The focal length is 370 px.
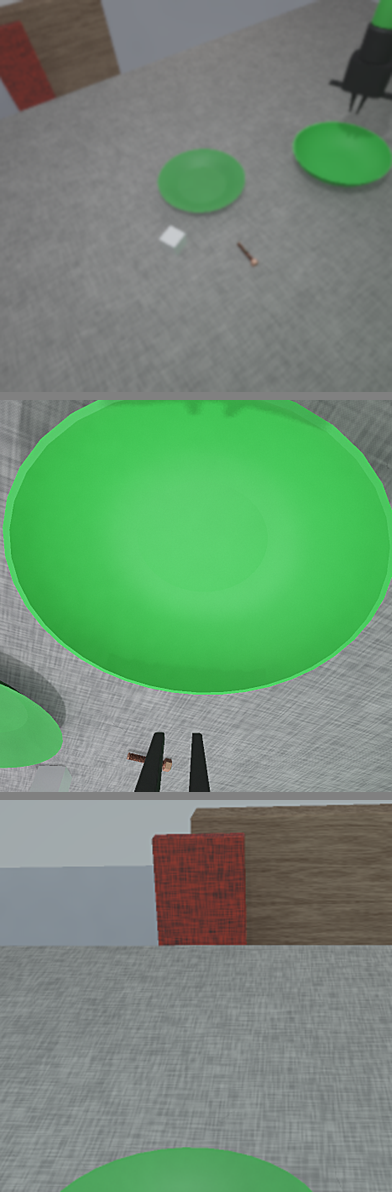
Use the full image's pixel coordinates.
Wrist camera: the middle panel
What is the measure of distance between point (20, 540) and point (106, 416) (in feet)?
0.254

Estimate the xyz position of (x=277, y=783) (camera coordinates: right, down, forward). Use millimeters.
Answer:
(106, 243, 476)

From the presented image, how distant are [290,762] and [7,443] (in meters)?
0.420

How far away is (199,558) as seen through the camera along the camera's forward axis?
0.776 feet

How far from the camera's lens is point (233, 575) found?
245 millimetres

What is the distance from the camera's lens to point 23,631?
0.982ft

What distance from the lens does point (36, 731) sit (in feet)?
1.278

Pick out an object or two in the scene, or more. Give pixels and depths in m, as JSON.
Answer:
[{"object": "bolt", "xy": [141, 759], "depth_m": 0.428}, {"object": "bowl", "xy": [200, 540], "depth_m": 0.227}, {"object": "cube", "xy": [50, 782], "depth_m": 0.452}]

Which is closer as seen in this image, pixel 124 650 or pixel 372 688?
pixel 124 650

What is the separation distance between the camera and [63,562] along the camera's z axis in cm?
22.0

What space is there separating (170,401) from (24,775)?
20.14 inches

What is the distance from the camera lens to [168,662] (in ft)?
0.873

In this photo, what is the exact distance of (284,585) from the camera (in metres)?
0.241

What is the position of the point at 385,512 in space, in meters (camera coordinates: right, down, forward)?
(0.083, -0.037, 0.160)

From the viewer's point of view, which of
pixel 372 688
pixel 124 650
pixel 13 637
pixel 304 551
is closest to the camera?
pixel 304 551

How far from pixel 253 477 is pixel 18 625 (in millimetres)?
214

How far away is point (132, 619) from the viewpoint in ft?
0.849
